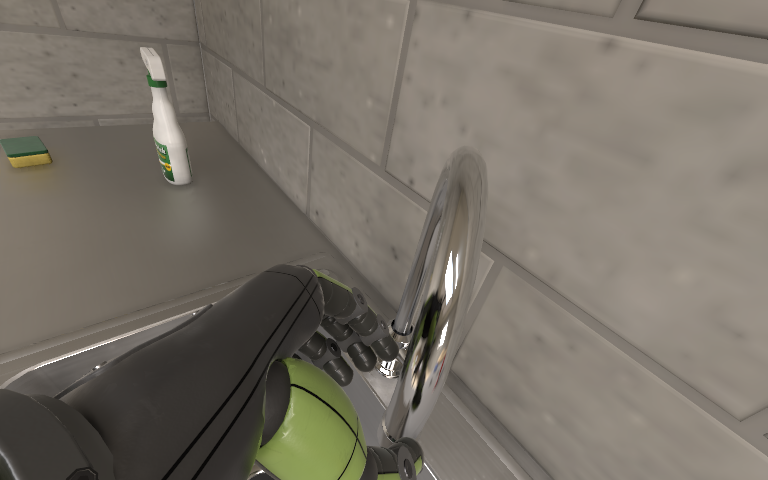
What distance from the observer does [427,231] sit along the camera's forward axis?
1.074 ft

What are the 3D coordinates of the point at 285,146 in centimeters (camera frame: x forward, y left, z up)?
(74.0, 22.8, 21.7)

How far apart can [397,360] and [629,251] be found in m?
0.295

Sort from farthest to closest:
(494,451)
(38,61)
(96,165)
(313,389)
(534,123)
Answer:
(38,61), (96,165), (494,451), (534,123), (313,389)

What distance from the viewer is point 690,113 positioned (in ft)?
0.716

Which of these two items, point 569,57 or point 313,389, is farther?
point 569,57

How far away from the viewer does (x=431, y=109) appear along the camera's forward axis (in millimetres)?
387

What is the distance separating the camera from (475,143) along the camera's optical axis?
0.352m

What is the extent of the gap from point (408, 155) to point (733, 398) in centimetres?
38.3

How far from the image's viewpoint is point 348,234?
0.623 meters

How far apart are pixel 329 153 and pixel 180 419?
0.575 m

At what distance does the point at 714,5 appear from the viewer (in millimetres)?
198

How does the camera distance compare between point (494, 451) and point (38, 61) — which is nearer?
point (494, 451)

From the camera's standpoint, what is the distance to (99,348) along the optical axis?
426 millimetres

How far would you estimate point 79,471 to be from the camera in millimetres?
48

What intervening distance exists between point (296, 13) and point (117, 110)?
2.706 ft

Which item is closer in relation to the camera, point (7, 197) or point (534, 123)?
point (534, 123)

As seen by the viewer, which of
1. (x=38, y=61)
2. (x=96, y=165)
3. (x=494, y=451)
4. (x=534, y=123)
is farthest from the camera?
(x=38, y=61)

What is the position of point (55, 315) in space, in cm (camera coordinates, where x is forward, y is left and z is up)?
(44.6, 45.8, -10.5)

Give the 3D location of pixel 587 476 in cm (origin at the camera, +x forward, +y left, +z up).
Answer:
(35.4, -22.5, -26.2)

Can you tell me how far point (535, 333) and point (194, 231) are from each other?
2.051ft

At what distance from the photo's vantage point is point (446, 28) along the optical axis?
0.343 meters

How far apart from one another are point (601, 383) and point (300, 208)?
649 mm
